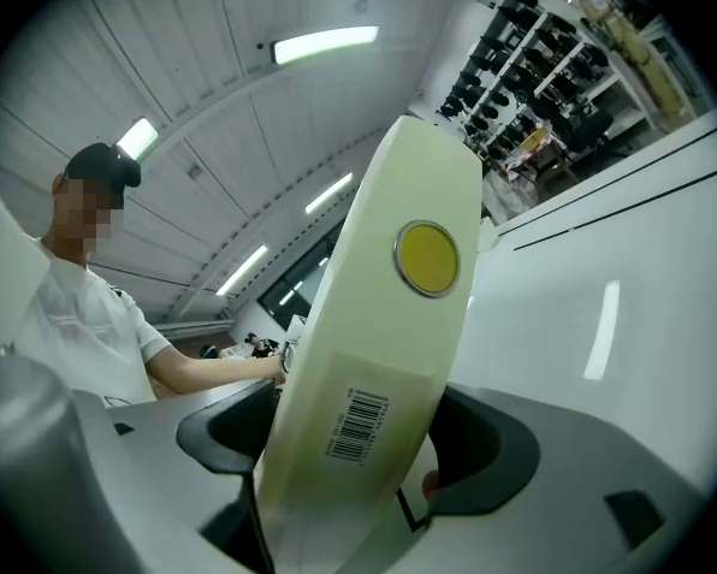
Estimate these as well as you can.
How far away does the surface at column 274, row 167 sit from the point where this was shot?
2.18 meters
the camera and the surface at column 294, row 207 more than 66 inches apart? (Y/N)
Y
